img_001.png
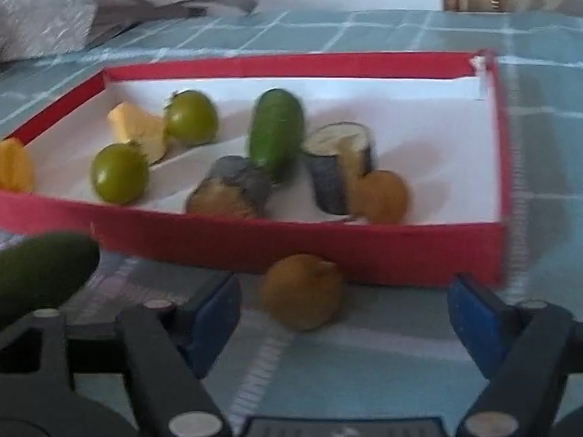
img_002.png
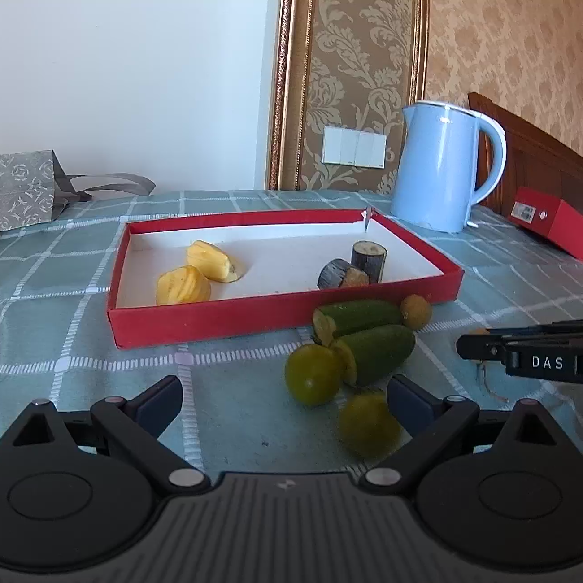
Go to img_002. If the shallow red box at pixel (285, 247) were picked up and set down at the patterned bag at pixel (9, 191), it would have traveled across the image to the left.
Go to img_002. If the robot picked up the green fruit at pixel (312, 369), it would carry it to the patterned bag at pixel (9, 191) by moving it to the left in the frame.
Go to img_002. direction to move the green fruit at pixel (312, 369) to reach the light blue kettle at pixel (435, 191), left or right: right
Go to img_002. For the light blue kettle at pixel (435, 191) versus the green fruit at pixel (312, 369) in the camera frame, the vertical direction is up.
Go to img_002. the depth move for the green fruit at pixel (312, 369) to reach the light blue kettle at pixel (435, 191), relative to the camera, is farther
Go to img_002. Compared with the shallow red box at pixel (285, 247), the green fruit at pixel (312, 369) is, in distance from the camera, closer.
